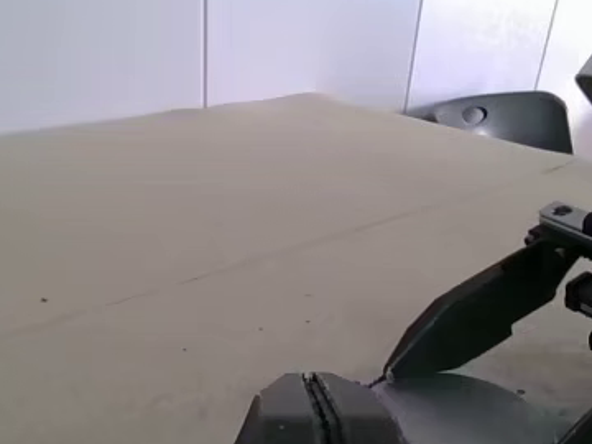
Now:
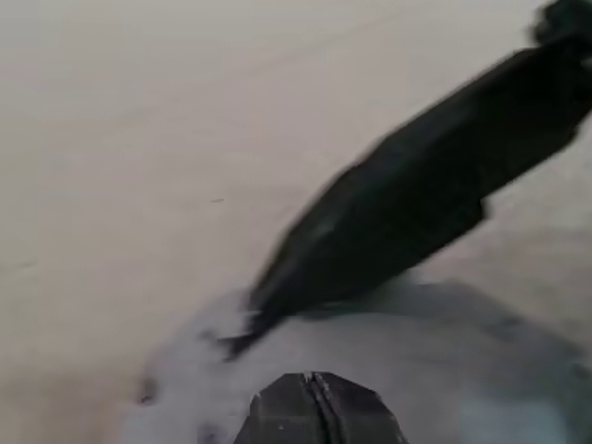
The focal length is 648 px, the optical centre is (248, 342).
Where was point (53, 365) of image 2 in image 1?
[234, 398]
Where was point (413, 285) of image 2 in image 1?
[458, 361]
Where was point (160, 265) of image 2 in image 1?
[294, 351]
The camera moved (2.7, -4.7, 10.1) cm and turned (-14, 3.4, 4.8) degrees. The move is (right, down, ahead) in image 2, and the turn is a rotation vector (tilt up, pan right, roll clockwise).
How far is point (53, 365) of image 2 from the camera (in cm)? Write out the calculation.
Match in image 1: (234, 398)
Lens distortion: small
With the camera's turn undone = (234, 398) rotated by (14, -3.4, -4.8) degrees = (193, 241)
Disparity in x = 193 - 53 = 140 px
Pixels from centre = 193 - 248 = -55 px
Depth = (focal length · move right - pixels from centre · move ahead) / disparity = (648 · 2.7 - (-55) · 10.1) / 140 = (1749.6 - (-555.5)) / 140 = 2305.1 / 140 = 16.5 cm
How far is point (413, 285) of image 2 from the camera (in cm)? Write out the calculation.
Match in image 1: (458, 361)
Lens distortion: small
With the camera's turn undone = (458, 361) rotated by (14, -3.4, -4.8) degrees = (415, 185)
Disparity in y = 185 - 285 = -100 px
Pixels from centre = 185 - 342 = -157 px
Depth = (focal length · move down - pixels from centre · move ahead) / disparity = (648 · (-4.7) - (-157) · 10.1) / (-100) = (-3045.6 - (-1585.7)) / (-100) = -1459.9 / (-100) = 14.6 cm
